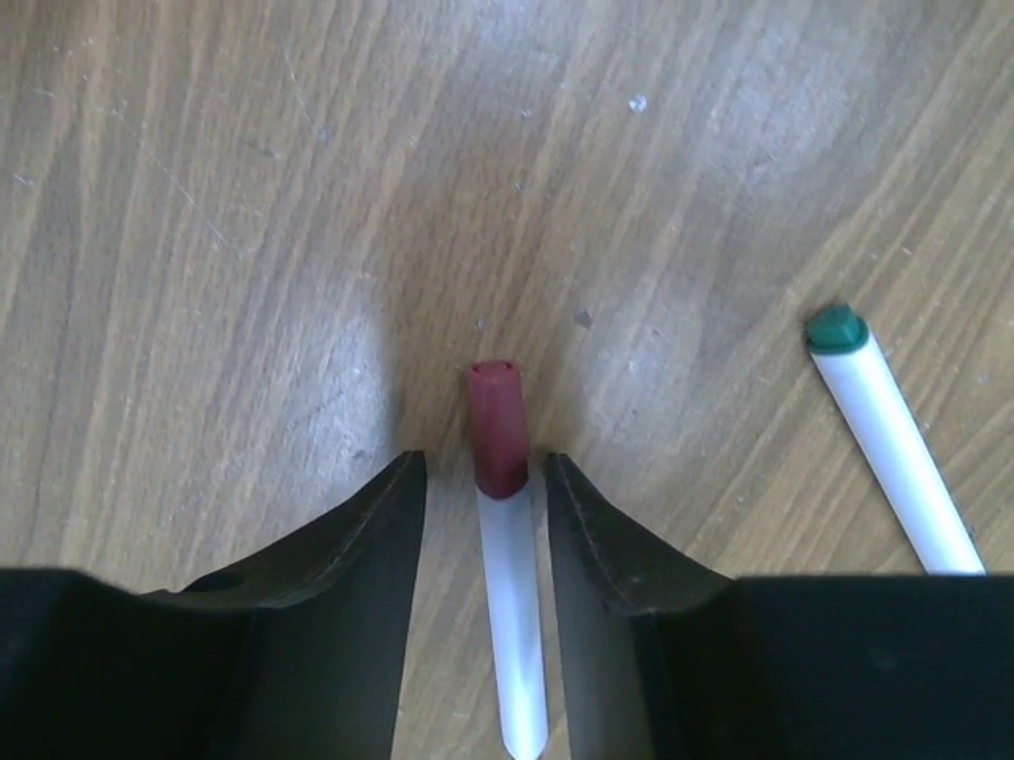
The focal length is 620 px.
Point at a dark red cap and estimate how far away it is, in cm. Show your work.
Location: (498, 423)
Edge pixels: (491, 362), (506, 497)
Size in pixels = √((506 - 491)² + (497 - 362)²) = 136 px
Physical size ≈ 3.3 cm
Distance = focal length · physical size / size in pixels = 620 · 3.3 / 136 = 15.0 cm
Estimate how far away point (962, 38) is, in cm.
12.2
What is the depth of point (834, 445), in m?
0.15
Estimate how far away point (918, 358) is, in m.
0.15
